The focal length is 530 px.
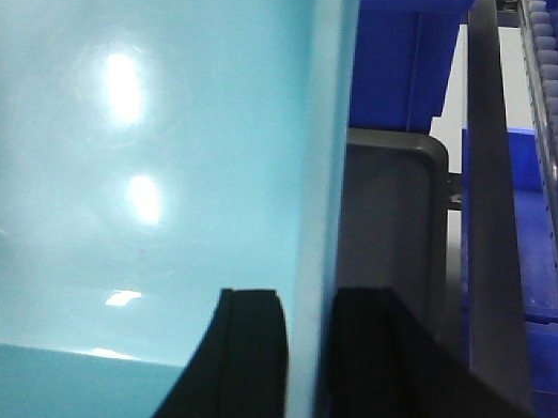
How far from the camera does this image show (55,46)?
0.207 m

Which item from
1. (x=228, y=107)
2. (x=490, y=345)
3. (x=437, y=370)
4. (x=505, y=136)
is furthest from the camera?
(x=505, y=136)

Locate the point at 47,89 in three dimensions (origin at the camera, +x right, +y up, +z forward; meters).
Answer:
(-0.091, 0.047, 0.212)

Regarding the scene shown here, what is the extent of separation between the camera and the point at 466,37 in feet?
2.091

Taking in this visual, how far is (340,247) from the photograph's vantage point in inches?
18.90

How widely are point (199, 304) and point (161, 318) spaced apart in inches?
0.68

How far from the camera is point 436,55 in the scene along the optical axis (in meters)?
0.497

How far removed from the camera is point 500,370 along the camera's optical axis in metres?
0.374

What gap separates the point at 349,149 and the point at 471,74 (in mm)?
171

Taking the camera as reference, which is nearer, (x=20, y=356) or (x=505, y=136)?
(x=20, y=356)

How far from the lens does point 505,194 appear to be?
47.4cm

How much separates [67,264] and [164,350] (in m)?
0.053

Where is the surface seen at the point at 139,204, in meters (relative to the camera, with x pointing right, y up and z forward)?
(-0.055, 0.002, 0.213)

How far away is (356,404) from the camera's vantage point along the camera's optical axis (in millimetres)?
80

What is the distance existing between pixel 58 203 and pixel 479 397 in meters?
0.187

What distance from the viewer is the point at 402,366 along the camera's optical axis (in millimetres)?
85

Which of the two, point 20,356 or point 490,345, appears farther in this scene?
point 490,345

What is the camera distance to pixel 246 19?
19.5 centimetres

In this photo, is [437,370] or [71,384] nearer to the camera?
[437,370]

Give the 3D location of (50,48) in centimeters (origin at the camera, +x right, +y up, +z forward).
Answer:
(-8.8, 6.2, 20.7)

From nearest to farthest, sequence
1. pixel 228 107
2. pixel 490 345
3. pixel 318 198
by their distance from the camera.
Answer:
pixel 318 198, pixel 228 107, pixel 490 345

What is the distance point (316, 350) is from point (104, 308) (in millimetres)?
152

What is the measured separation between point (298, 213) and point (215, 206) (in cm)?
3.3
